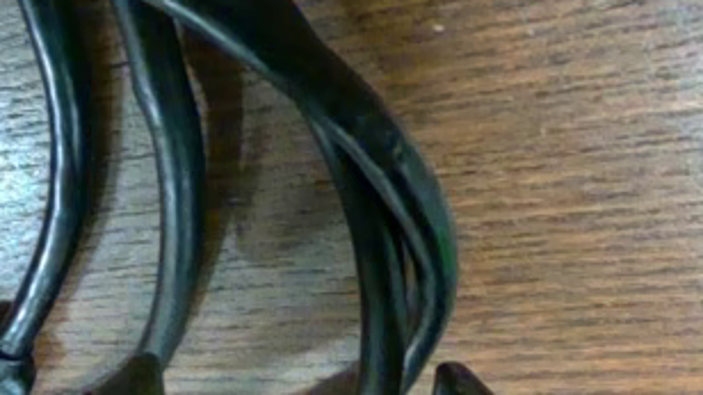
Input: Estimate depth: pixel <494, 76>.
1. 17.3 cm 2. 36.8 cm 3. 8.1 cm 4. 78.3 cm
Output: 3
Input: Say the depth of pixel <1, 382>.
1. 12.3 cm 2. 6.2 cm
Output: 1
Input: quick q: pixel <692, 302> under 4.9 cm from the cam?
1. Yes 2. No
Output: 2
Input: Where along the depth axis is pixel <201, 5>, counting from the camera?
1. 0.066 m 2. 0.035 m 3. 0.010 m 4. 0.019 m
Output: 1
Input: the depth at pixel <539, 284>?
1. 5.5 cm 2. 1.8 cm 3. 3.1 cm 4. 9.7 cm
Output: 4
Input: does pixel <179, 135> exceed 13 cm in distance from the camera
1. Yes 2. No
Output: 2
